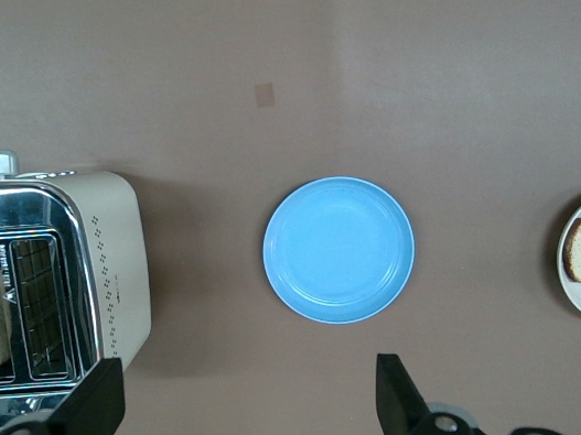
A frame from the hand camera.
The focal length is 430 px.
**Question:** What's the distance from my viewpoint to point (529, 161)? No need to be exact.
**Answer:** Approximately 57 centimeters.

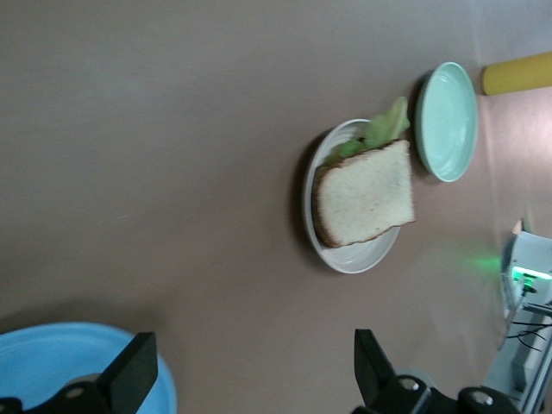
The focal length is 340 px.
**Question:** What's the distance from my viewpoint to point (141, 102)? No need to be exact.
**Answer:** Approximately 28 centimeters.

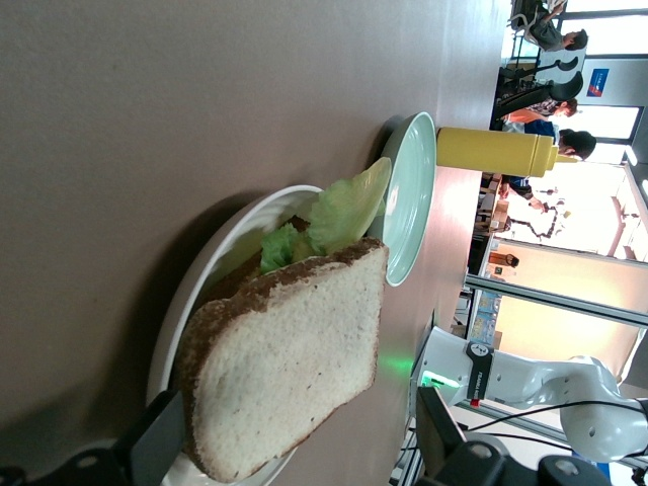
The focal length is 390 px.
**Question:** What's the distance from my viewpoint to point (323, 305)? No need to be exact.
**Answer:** Approximately 21 centimeters.

